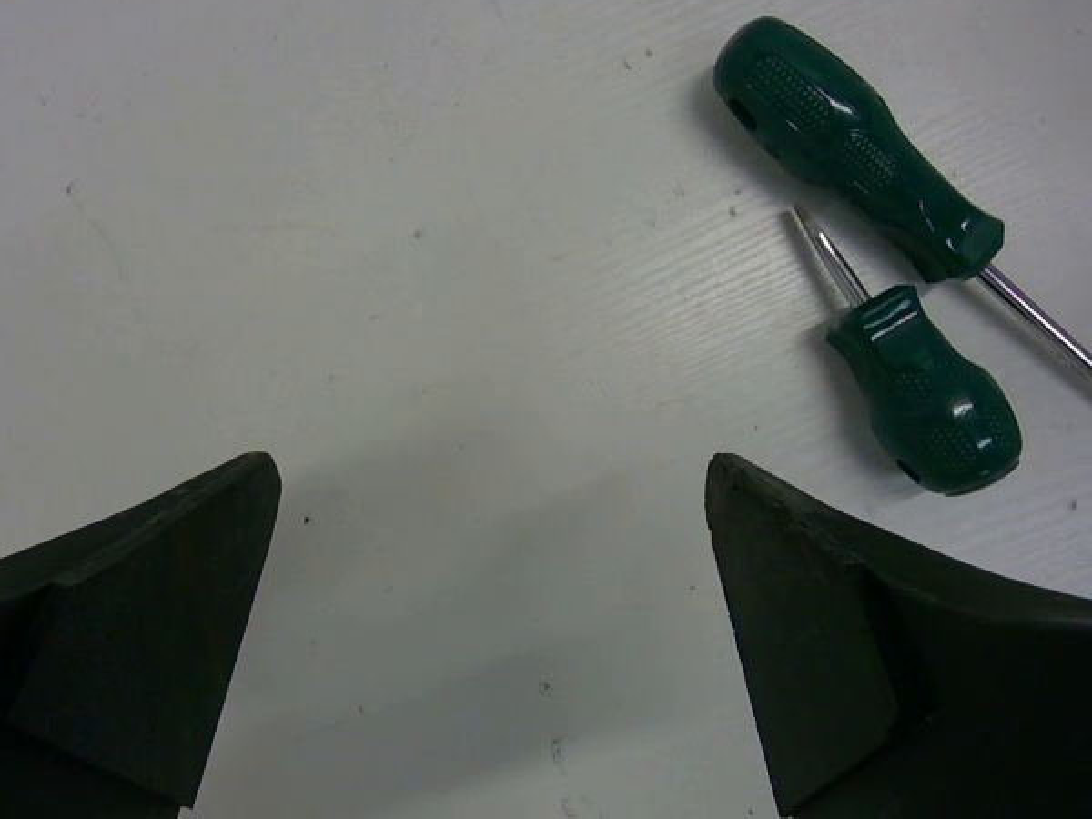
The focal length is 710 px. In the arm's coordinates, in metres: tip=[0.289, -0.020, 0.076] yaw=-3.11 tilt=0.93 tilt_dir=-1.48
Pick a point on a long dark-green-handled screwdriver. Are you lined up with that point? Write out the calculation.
Long dark-green-handled screwdriver: at (794, 95)
Spot straight below the gripper: (518, 453)
Error right in the image ≈ 0.080 m
Error up in the image ≈ 0.099 m
Image right, in the arm's axes = (cos(yaw), sin(yaw)) = (cos(-3.11), sin(-3.11)) = (-1.000, -0.032)
Image up, in the arm's axes = (-sin(yaw), cos(yaw)) = (0.032, -1.000)
Move = error right × image right + error up × image up = 0.080 × (-1.000, -0.032) + 0.099 × (0.032, -1.000) = (-0.077, -0.102) m
Goal = tip + move = (0.289, -0.020) + (-0.077, -0.102) = (0.212, -0.122) m
Length of the move = √((-0.077)² + (-0.102)²) = 0.128 m
Lined up (within 0.02 m)? 0.128 ≥ 0.02, so no
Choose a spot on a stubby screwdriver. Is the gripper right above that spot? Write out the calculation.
Stubby screwdriver: at (943, 423)
Spot straight below the gripper: (518, 453)
Error right in the image ≈ 0.117 m
Error up in the image ≈ 0.008 m
Image right, in the arm's axes = (cos(yaw), sin(yaw)) = (cos(-3.11), sin(-3.11)) = (-1.000, -0.032)
Image up, in the arm's axes = (-sin(yaw), cos(yaw)) = (0.032, -1.000)
Move = error right × image right + error up × image up = 0.117 × (-1.000, -0.032) + 0.008 × (0.032, -1.000) = (-0.117, -0.012) m
Goal = tip + move = (0.289, -0.020) + (-0.117, -0.012) = (0.172, -0.032) m
Length of the move = √((-0.117)² + (-0.012)²) = 0.118 m
Lined up (within 0.02 m)? 0.118 ≥ 0.02, so no
